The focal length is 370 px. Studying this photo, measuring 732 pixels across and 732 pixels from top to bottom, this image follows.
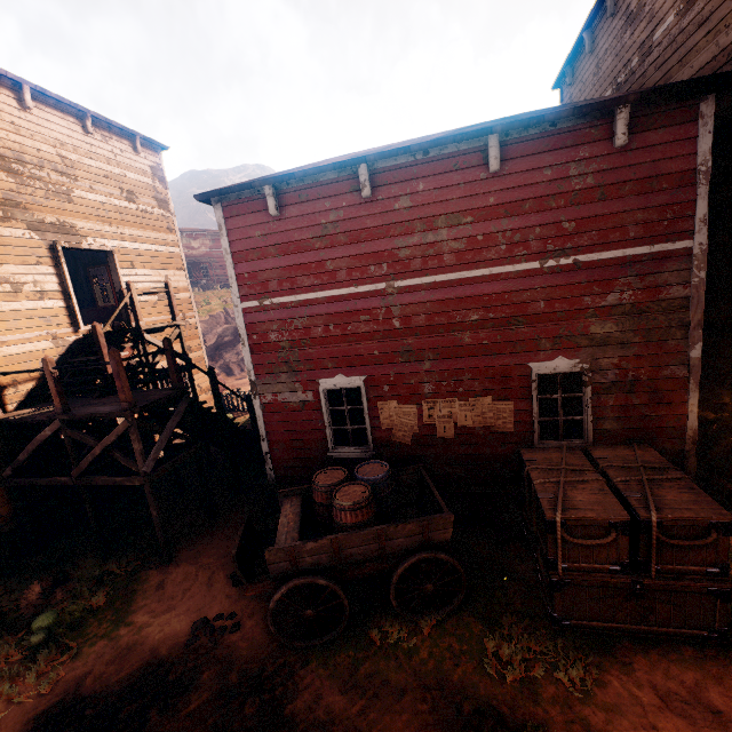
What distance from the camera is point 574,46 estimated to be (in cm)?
1063

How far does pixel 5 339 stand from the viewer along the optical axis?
27.5ft

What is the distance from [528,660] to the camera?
15.7 ft

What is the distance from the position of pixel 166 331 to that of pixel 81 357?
3.68 meters

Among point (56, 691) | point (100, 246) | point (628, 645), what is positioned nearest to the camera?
point (628, 645)

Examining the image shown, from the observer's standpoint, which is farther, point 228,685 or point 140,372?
point 140,372

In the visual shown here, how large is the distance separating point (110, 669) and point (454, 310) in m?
7.79

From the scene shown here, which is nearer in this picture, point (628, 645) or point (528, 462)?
point (628, 645)

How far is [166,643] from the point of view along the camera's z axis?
18.9 feet

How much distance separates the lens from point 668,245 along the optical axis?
561 cm

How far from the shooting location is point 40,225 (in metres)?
9.31

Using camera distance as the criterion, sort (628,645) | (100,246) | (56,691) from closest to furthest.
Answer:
1. (628,645)
2. (56,691)
3. (100,246)

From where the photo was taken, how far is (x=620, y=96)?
5.14m

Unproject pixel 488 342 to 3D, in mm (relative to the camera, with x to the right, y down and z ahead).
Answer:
(2193, -418, 6527)

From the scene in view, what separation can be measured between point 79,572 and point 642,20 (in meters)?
16.3

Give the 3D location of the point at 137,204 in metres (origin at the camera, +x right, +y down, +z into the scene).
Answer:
(-7.68, -5.44, 12.31)

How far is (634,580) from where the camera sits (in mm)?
4723

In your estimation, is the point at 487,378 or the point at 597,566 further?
the point at 487,378

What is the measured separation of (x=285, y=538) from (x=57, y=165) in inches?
455

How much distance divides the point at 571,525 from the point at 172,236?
49.4ft

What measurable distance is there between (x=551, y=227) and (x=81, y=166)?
1256cm

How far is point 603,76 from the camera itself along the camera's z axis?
9516mm

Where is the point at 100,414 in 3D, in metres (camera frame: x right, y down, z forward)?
(-5.10, 0.93, 7.02)
